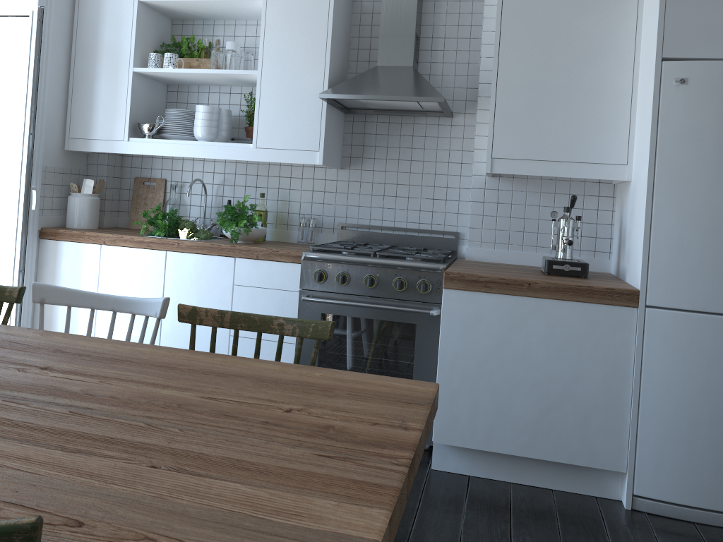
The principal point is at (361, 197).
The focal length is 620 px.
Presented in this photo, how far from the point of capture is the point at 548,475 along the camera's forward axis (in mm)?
2622

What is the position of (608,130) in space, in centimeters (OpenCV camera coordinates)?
(112, -30, 283)

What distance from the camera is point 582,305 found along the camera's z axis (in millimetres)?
2542

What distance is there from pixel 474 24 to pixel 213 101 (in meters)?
1.63

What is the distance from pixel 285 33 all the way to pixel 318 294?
1410 millimetres

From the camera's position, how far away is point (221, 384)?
4.68 feet

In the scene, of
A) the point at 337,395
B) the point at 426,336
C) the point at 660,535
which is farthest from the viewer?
the point at 426,336

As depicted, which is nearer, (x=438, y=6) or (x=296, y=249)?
(x=296, y=249)

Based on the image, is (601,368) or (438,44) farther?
(438,44)

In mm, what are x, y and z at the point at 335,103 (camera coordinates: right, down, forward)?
(-140, -508, 3377)

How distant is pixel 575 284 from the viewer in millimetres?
2547

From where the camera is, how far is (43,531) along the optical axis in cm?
78

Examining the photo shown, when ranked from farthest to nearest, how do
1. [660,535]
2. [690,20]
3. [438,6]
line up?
[438,6]
[690,20]
[660,535]

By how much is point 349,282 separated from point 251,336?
2.16ft

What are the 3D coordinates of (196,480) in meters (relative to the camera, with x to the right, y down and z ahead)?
(-0.25, 0.43, 0.95)

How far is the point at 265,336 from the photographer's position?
3.20 metres

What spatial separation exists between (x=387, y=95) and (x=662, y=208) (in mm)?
1339

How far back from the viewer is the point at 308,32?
3.31 m

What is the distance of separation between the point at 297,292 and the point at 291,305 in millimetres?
75

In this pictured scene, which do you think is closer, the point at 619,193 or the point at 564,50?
the point at 564,50

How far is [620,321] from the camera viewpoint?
2509mm

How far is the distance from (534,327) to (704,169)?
0.91m

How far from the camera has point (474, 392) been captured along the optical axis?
2.63 metres
